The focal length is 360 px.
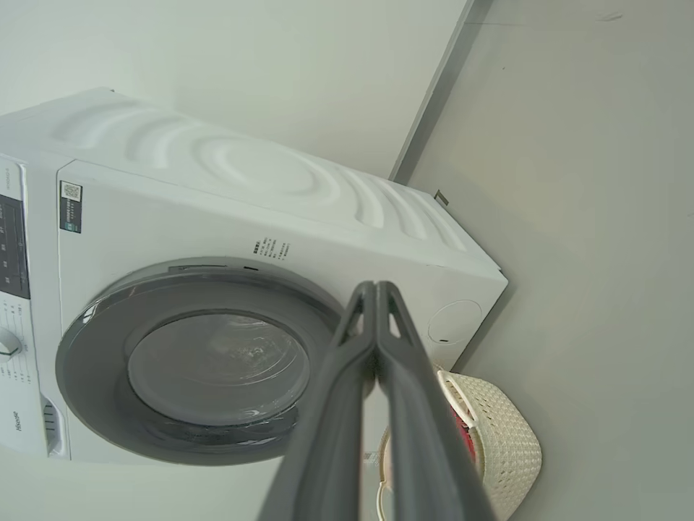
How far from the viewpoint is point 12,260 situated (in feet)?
0.996

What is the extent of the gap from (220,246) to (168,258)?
0.148 ft

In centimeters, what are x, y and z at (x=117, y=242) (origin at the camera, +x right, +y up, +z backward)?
(-19.1, 1.5, -30.1)

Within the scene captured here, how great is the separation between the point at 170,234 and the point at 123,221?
37mm

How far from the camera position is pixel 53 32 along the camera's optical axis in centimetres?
62.2

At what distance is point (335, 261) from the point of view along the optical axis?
34.5 cm

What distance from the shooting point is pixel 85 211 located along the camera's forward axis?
11.40 inches

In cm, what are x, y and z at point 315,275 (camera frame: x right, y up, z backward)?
(-3.0, -1.5, -34.6)

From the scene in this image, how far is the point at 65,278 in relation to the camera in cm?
31.3

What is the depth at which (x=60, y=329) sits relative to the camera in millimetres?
343

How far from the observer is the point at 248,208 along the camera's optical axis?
321mm

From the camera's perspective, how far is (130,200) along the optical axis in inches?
11.31

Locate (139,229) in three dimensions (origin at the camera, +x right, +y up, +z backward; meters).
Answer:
(-0.171, 0.026, -0.298)

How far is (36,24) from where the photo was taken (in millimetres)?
617
